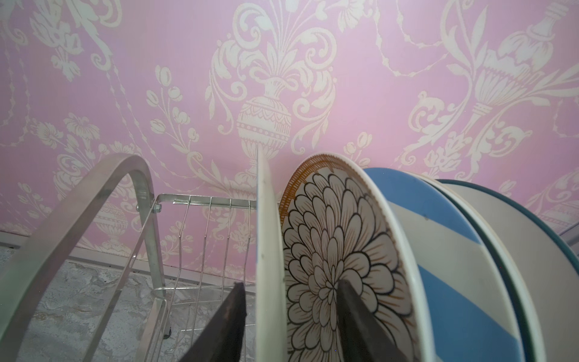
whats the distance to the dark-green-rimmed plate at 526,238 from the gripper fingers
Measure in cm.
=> 18.1 centimeters
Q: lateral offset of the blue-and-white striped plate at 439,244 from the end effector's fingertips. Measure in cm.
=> right 8.8 centimeters
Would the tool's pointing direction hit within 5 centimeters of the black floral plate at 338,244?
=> yes
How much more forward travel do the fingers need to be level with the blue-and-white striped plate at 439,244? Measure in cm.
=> 2.7 centimeters
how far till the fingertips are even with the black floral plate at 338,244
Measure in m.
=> 0.046 meters
